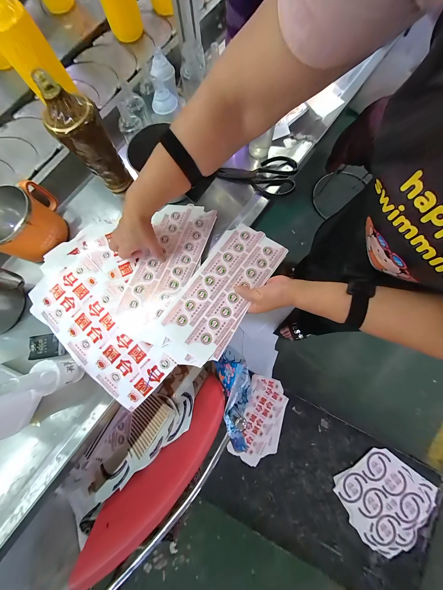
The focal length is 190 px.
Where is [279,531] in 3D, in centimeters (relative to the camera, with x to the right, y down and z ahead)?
(23.0, 94.4, 75.2)

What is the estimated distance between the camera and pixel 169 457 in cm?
40.1

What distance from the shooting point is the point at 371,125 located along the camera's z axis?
0.759 meters

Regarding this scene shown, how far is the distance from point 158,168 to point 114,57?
0.595m

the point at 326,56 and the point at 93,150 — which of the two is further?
the point at 93,150

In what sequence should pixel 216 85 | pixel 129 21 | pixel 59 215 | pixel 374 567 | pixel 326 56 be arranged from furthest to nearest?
pixel 374 567, pixel 129 21, pixel 59 215, pixel 216 85, pixel 326 56

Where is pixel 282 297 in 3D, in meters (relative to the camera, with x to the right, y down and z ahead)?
(0.110, 0.004, 0.340)

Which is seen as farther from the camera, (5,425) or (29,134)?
(29,134)

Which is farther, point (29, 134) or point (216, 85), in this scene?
point (29, 134)

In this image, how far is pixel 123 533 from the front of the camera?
1.078 feet

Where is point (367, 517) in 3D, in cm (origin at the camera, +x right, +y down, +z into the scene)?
(59.3, 89.9, 76.3)

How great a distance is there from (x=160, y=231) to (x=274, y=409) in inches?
35.02

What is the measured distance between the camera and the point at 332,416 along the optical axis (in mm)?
868

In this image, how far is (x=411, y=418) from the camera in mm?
927

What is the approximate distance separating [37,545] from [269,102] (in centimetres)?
146.1

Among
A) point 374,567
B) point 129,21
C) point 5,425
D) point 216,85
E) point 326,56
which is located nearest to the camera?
point 326,56

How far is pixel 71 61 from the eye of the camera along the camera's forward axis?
530mm

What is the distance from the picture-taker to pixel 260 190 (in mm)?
457

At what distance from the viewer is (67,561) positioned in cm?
68.8

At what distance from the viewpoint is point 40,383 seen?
31.0 centimetres

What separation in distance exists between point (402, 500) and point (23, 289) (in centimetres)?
152.8

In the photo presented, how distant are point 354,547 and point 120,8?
199.5 centimetres

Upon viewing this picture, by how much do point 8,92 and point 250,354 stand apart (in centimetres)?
122.9
